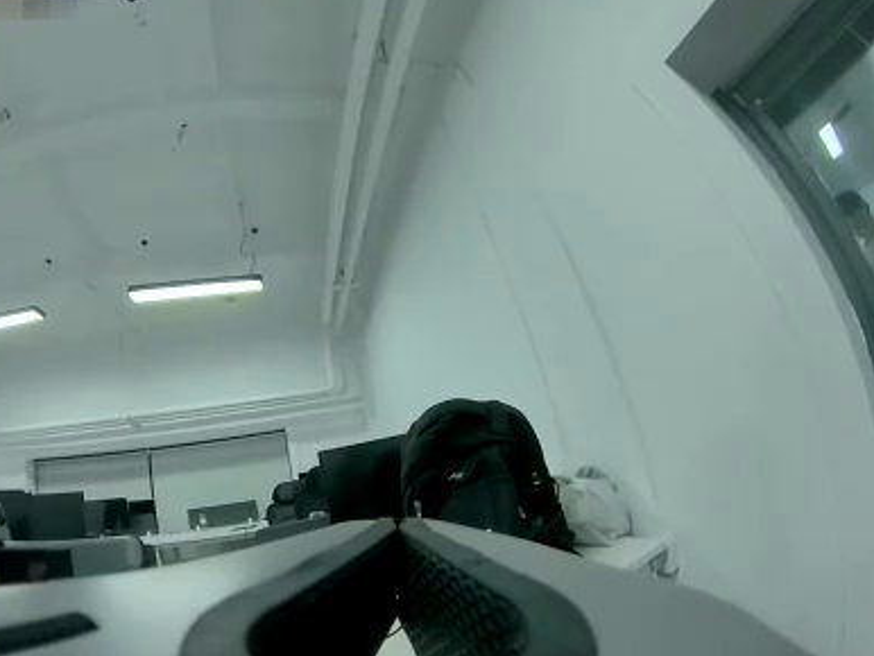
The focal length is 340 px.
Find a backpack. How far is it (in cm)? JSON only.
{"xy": [483, 464], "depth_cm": 67.1}
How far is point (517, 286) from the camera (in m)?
1.246
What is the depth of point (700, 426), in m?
0.640
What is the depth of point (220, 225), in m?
2.674
